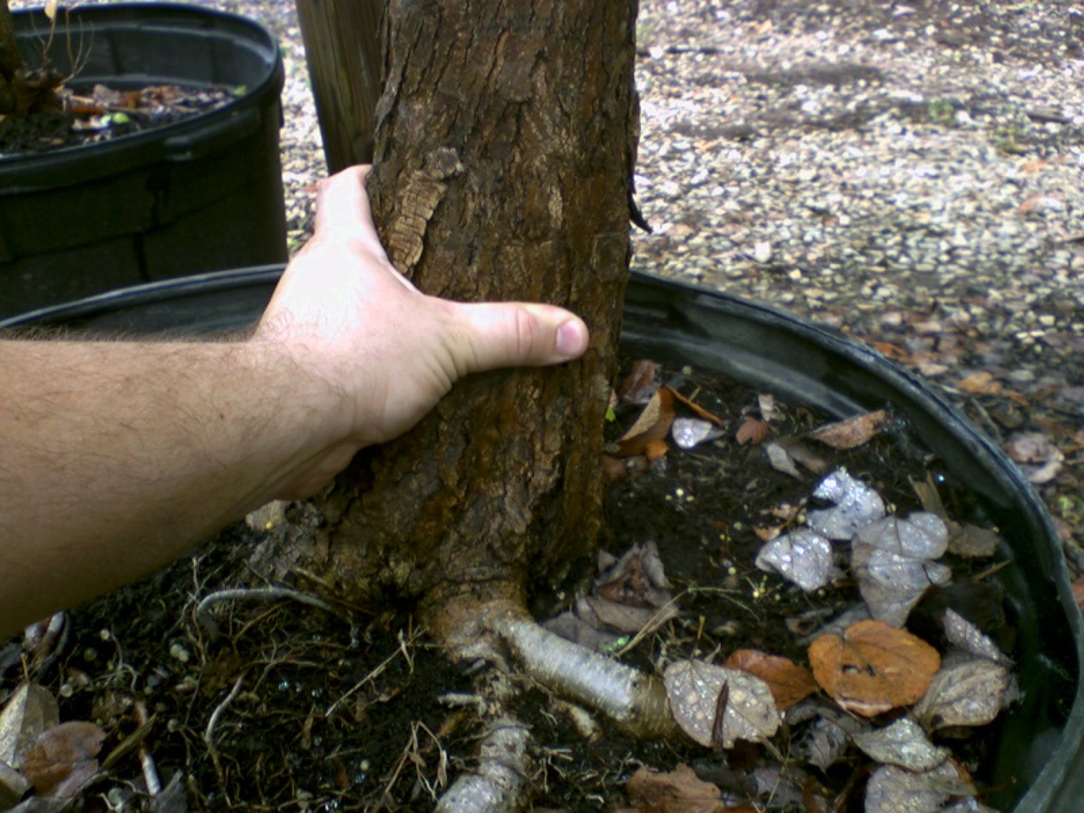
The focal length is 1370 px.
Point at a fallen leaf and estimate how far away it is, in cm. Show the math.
Pixel: (873, 667)
Edges: (809, 663), (936, 670)
Apparent size = √((936 − 809)² + (670 − 663)²) = 127 px
True size ≈ 7.5 cm
Depth = focal length × true size ÷ apparent size = 1370 × 7.5 ÷ 127 = 80.9 cm
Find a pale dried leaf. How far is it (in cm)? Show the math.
Pixel: (705, 698)
Edges: (663, 680), (778, 725)
Apparent size = √((778 − 663)² + (725 − 680)²) = 123 px
True size ≈ 7.0 cm
Depth = focal length × true size ÷ apparent size = 1370 × 7.0 ÷ 123 = 78.0 cm
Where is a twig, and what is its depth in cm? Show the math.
Pixel: (256, 598)
Edges: (197, 605), (332, 605)
Apparent size = 332 − 197 = 135 px
True size ≈ 8.3 cm
Depth = focal length × true size ÷ apparent size = 1370 × 8.3 ÷ 135 = 84.2 cm
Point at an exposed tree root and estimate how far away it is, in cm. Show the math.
Pixel: (590, 679)
Edges: (492, 623), (678, 729)
Apparent size = √((678 − 492)² + (729 − 623)²) = 214 px
True size ≈ 12.3 cm
Depth = focal length × true size ÷ apparent size = 1370 × 12.3 ÷ 214 = 78.7 cm
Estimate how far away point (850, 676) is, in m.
0.796
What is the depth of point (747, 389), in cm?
101.5
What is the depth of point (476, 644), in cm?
82.4
